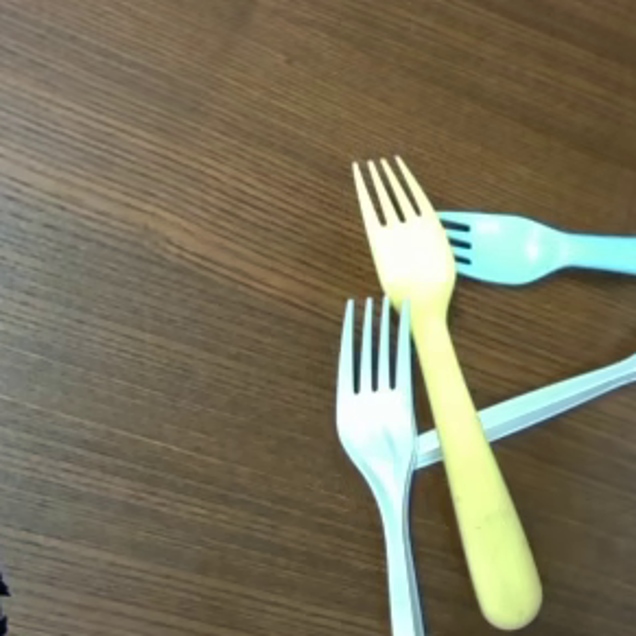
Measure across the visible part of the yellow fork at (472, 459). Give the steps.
Physical size ~ 16.2 cm
Opposite edges: (383, 160), (523, 627)
Size in the image = sqrt((523 - 383)**2 + (627 - 160)**2) = 488 px
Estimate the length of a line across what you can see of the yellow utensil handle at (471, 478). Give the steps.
Physical size ~ 10.6 cm
Opposite edges: (416, 312), (520, 625)
Size in the image = sqrt((520 - 416)**2 + (625 - 312)**2) = 330 px
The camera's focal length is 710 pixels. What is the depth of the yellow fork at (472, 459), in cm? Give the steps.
Distance from the camera = focal length * physical size / size in the image = 710 * 16.2 / 488 = 23.6 cm
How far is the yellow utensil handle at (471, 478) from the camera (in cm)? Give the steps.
Distance from the camera = focal length * physical size / size in the image = 710 * 10.6 / 330 = 22.8 cm
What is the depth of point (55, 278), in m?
0.22
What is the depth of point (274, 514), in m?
0.23
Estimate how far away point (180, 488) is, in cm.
22.0
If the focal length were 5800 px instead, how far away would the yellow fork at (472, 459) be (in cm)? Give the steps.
Distance from the camera = focal length * physical size / size in the image = 5800 * 16.2 / 488 = 192.5 cm
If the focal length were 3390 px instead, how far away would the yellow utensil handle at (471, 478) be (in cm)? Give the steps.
Distance from the camera = focal length * physical size / size in the image = 3390 * 10.6 / 330 = 108.9 cm
